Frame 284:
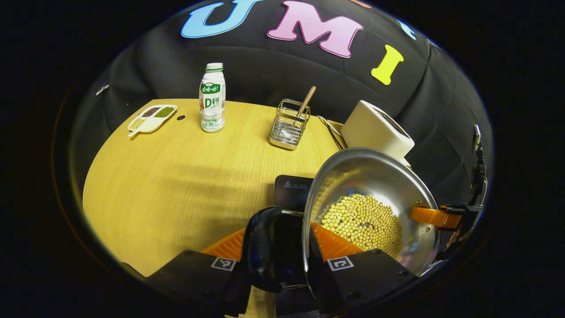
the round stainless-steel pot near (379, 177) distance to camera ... 20.7 centimeters.
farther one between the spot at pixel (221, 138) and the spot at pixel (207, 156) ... The spot at pixel (221, 138).
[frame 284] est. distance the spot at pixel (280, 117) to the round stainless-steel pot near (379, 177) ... 27.4 centimeters.
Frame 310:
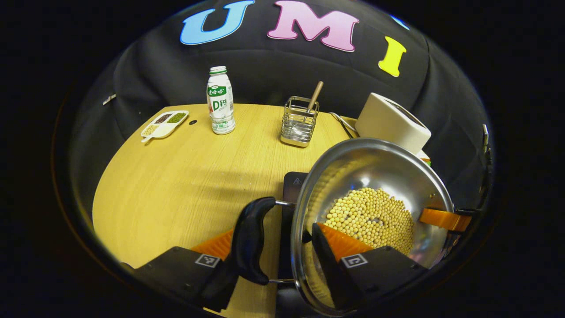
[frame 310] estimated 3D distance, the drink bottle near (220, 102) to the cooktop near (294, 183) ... 26.1 centimeters.
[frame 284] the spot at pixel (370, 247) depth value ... 13.9 centimeters.
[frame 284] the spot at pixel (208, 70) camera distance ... 20.9 centimeters.
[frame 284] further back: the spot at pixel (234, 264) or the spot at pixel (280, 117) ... The spot at pixel (280, 117).
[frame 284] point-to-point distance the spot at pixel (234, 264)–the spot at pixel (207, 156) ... 27.2 centimeters.
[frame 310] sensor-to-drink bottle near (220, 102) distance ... 27.5 centimeters.
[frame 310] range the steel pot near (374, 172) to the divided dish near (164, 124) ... 58.6 centimeters.
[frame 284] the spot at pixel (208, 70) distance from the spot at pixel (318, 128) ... 38.5 centimeters.
